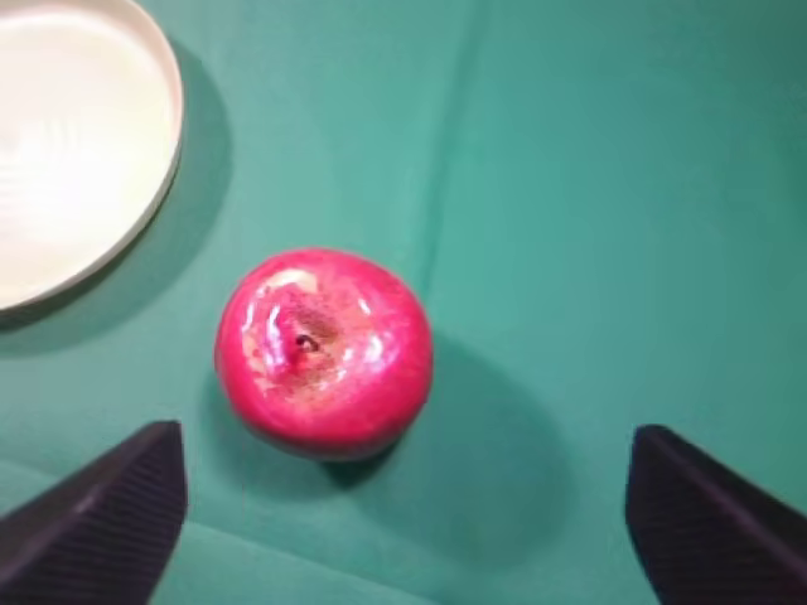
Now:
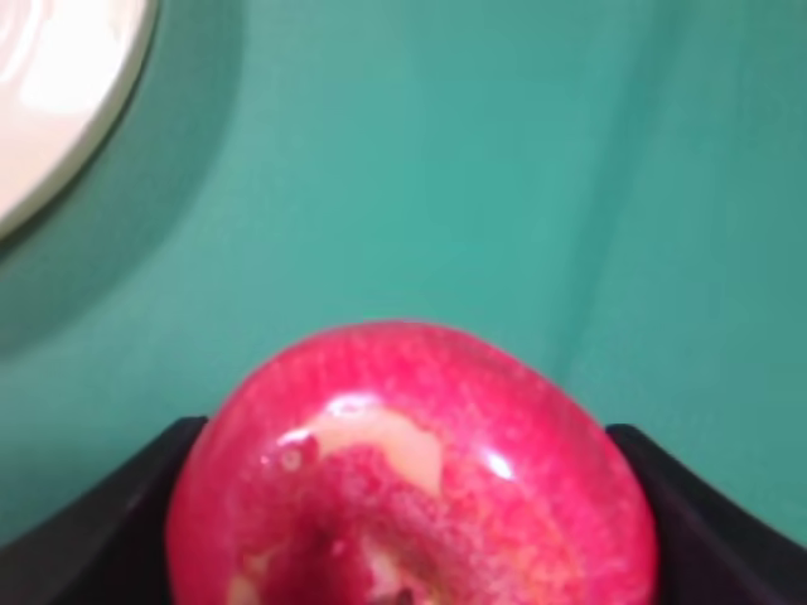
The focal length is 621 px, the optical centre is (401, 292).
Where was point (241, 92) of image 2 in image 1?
[231, 168]
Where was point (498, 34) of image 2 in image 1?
[369, 117]
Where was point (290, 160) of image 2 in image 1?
[263, 200]
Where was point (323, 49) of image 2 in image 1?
[274, 139]
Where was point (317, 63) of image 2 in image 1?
[271, 147]
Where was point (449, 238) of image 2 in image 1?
[356, 227]
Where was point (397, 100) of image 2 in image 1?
[318, 159]
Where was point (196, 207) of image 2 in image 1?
[213, 233]
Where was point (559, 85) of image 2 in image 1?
[405, 138]
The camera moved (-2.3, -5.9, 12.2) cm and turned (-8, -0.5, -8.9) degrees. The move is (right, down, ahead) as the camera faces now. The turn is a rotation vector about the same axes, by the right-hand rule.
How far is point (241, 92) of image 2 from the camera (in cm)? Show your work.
In image 1: (231, 168)
Lens distortion: small
Without the rotation = (231, 168) rotated by (8, 0.5, 8.9) degrees = (259, 49)
Disparity in y = 49 - 92 = -43 px
Pixels from centre = 49 - 292 = -243 px
Depth = (focal length * move down - pixels from centre * move ahead) / disparity = (621 * (-5.9) - (-243) * 12.2) / (-43) = (-3663.9 - (-2964.6)) / (-43) = -699.3 / (-43) = 16.3 cm
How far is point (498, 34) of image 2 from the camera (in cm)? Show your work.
In image 1: (369, 117)
Lens distortion: small
Without the rotation = (369, 117) rotated by (8, 0.5, 8.9) degrees = (409, 17)
Disparity in x = 409 - 498 = -89 px
Pixels from centre = 409 - 401 = 8 px
Depth = (focal length * move right - pixels from centre * move ahead) / disparity = (621 * (-2.3) - 8 * 12.2) / (-89) = (-1428.3 - 97.6) / (-89) = -1525.9 / (-89) = 17.1 cm
